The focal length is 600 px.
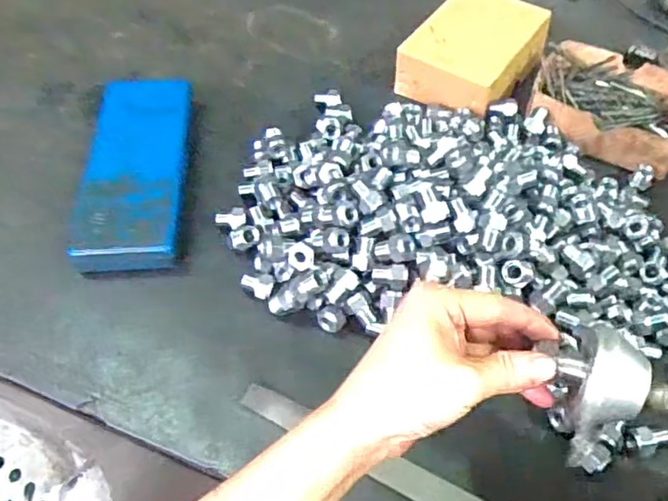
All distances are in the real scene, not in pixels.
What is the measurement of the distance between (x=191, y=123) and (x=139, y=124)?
6.0 cm

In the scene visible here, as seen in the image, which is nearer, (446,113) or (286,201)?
(286,201)

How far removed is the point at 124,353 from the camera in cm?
50.4

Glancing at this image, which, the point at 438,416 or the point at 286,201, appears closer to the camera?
the point at 438,416

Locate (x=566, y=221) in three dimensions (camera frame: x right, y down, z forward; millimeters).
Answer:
(205, -25, 521)

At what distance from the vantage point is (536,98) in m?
0.636

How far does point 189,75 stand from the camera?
72.7cm

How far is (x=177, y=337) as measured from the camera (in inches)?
20.04

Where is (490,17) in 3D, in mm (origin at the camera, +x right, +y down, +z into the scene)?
(183, -272, 704)

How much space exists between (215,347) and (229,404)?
5.0cm

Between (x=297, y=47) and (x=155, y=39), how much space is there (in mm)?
179

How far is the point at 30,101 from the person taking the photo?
2.421ft

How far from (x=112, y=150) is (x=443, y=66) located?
1.168 ft

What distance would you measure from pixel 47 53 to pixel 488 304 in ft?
2.296

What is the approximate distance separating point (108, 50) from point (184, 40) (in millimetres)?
93

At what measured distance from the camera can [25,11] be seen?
82.7 centimetres

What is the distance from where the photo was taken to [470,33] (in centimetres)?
68.9

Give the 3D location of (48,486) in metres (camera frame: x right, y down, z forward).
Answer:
(-0.219, 0.182, 0.467)

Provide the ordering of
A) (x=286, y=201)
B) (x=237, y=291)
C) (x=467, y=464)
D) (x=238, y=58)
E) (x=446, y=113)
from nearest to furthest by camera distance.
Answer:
(x=467, y=464) → (x=237, y=291) → (x=286, y=201) → (x=446, y=113) → (x=238, y=58)

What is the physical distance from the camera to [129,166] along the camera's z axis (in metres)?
0.590

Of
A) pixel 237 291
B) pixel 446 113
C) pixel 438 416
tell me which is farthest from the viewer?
pixel 446 113

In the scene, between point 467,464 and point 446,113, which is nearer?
point 467,464

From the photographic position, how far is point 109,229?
546 mm
